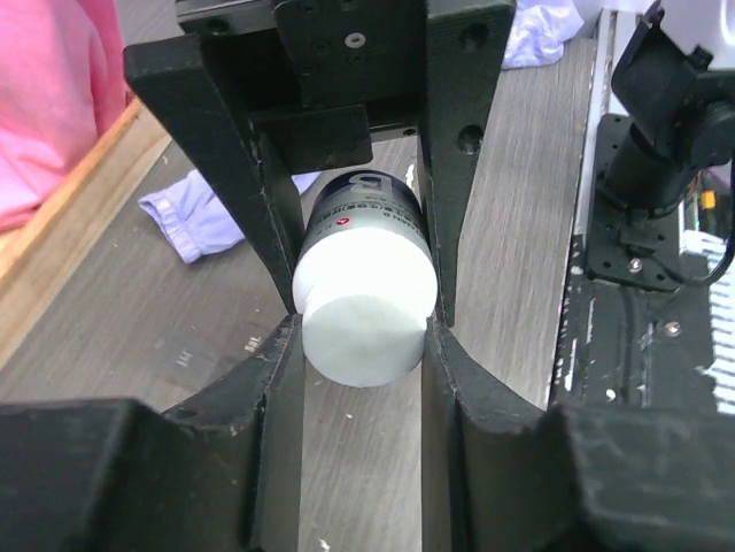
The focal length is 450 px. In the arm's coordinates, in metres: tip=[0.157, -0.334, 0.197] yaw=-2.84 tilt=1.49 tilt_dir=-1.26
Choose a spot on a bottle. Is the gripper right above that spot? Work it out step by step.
Bottle: at (365, 284)
Where the gripper would land: (361, 329)
Error right in the image ~ 0.003 m
Error up in the image ~ 0.001 m
Image right, in the arm's axes = (cos(yaw), sin(yaw)) = (cos(-2.84), sin(-2.84)) = (-0.955, -0.297)
Image up, in the arm's axes = (-sin(yaw), cos(yaw)) = (0.297, -0.955)
Move = error right * image right + error up * image up = 0.003 * (-0.955, -0.297) + 0.001 * (0.297, -0.955) = (-0.003, -0.002) m
Target = tip + move = (0.157, -0.334) + (-0.003, -0.002) = (0.154, -0.336) m
Length of the move = sqrt((-0.003)**2 + (-0.002)**2) = 0.004 m
Lined up (within 0.02 m)? 0.004 < 0.02, so yes
